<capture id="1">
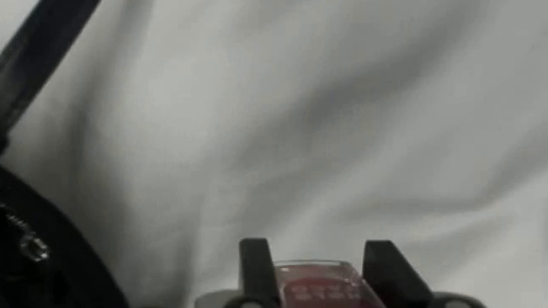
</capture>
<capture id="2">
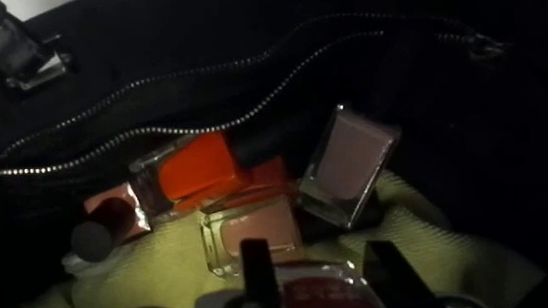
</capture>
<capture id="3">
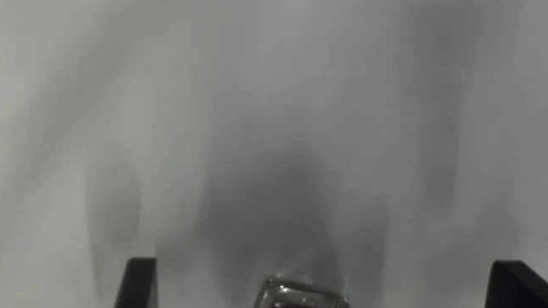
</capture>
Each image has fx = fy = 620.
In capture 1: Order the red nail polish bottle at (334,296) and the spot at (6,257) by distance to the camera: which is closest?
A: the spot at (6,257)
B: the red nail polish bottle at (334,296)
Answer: B
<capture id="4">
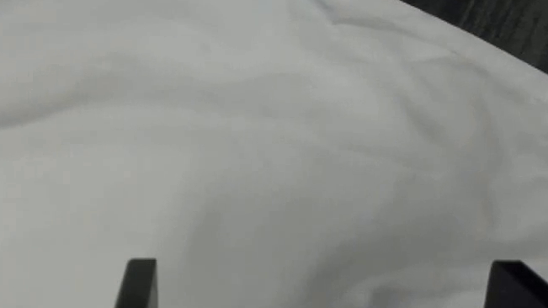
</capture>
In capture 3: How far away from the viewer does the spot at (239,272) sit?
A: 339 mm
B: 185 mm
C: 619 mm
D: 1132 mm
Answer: B
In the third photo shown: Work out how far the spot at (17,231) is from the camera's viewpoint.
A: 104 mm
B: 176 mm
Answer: B
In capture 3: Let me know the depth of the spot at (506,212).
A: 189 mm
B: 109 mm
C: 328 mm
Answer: A
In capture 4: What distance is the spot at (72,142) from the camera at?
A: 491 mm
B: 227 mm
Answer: B
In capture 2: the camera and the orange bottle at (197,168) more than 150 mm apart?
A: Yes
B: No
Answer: A
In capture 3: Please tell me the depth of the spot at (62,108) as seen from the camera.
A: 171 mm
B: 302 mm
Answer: A
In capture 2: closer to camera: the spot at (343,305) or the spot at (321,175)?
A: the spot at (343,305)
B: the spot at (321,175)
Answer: A
